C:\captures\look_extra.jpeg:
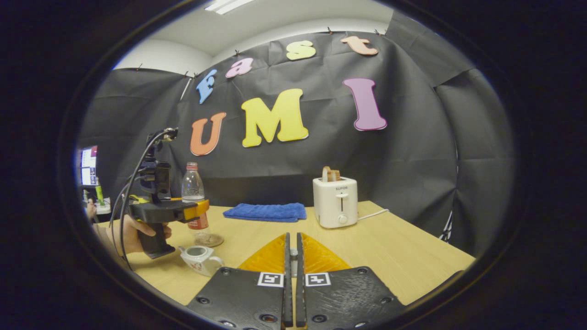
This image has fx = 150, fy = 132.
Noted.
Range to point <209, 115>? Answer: About 84.6 centimetres
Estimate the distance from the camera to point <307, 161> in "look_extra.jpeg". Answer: About 65.4 centimetres
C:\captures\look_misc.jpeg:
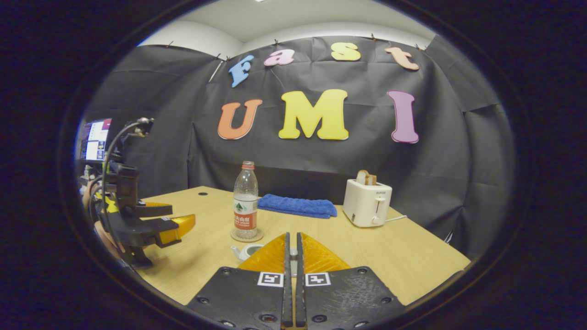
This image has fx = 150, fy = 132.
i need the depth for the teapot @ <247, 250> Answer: About 20.5 centimetres
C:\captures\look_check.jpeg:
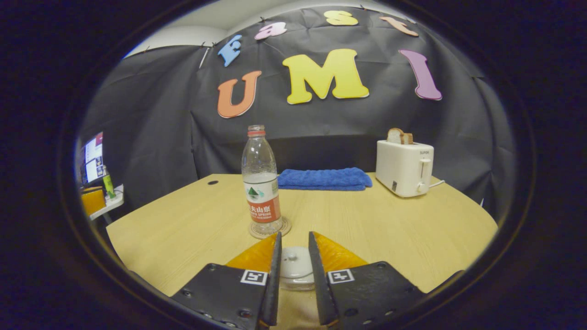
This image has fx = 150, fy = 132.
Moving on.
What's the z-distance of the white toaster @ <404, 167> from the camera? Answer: About 31.4 centimetres
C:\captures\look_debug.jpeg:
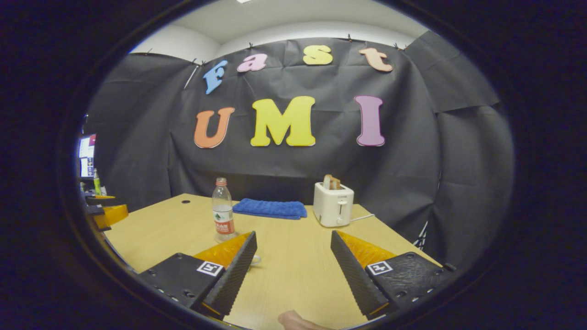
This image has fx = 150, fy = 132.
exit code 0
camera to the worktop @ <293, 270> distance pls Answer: About 27.6 centimetres
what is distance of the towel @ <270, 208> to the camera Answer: About 69.0 centimetres
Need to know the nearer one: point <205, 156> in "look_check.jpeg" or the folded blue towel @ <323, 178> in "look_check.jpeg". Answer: The folded blue towel @ <323, 178> in "look_check.jpeg"
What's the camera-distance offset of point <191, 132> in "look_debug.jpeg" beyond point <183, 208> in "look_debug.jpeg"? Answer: About 28.4 centimetres
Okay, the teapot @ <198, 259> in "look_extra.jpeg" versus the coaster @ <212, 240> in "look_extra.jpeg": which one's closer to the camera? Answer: The teapot
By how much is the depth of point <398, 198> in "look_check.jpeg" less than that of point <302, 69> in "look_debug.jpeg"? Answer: 38.8 centimetres
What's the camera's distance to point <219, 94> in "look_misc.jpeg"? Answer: About 92.6 centimetres
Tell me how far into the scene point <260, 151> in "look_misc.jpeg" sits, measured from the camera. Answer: About 79.1 centimetres
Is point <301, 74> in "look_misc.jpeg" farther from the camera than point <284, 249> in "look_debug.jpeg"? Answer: Yes
